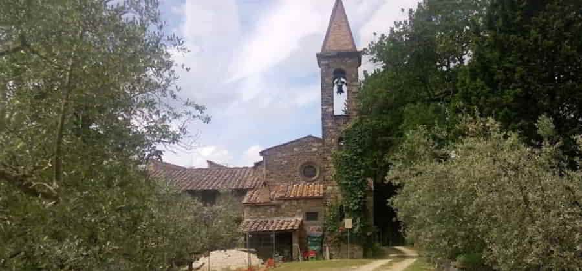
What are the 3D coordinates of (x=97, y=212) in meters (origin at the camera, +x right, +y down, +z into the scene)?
(-1.79, 0.71, 4.60)

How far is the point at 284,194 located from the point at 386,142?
6248mm

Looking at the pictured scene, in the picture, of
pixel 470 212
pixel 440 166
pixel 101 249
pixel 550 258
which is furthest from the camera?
pixel 440 166

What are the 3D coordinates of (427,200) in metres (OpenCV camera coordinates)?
(3.79, 1.80, 13.81)

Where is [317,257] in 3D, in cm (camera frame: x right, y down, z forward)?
(134, 611, 2498)

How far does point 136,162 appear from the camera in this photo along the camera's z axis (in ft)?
17.1

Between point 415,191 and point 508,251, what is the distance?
7.33 metres

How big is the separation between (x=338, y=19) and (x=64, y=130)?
24873 mm

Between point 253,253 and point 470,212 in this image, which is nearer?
point 470,212

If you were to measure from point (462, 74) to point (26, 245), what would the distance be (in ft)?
62.8

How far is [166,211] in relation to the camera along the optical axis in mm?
7242

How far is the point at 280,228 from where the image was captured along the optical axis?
2548 cm

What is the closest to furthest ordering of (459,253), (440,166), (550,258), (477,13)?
(550,258) < (440,166) < (459,253) < (477,13)

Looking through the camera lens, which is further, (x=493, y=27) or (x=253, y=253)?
(x=253, y=253)

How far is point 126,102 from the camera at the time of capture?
4930 mm

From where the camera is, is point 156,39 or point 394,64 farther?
point 394,64

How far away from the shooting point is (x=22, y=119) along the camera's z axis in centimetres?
426

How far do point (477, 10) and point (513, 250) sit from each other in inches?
746

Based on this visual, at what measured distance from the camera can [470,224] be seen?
1221cm

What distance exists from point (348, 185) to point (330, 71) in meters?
6.22

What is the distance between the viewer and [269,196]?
2841cm

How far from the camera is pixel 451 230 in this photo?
43.1 feet

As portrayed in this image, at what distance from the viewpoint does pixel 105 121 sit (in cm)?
481
